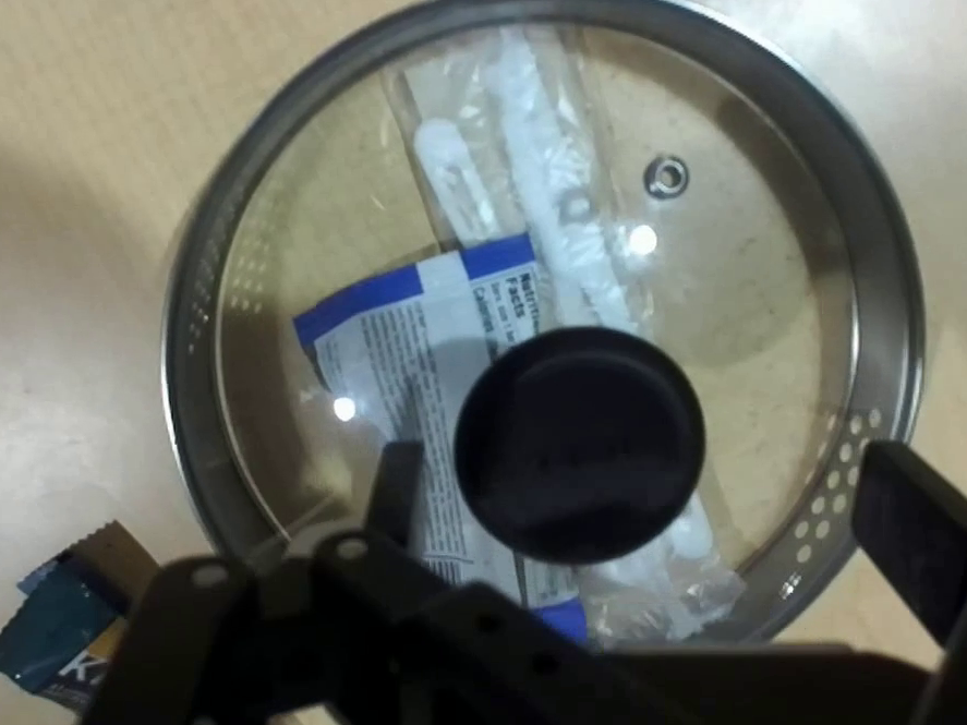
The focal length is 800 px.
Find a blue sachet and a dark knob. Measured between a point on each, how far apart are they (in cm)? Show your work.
Blue sachet: pixel (391, 349), depth: about 22.4 cm
Dark knob: pixel (577, 447), depth: about 16.9 cm
Offset across the image: about 5.2 cm
Depth offset = 22.4 - 16.9 = 5.5 cm
Distance = sqrt(offset across the image^2 + depth offset^2) = sqrt(5.2^2 + 5.5^2) = 7.6 cm
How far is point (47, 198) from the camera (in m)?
0.23
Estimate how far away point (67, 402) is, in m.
0.24
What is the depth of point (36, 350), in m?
0.24
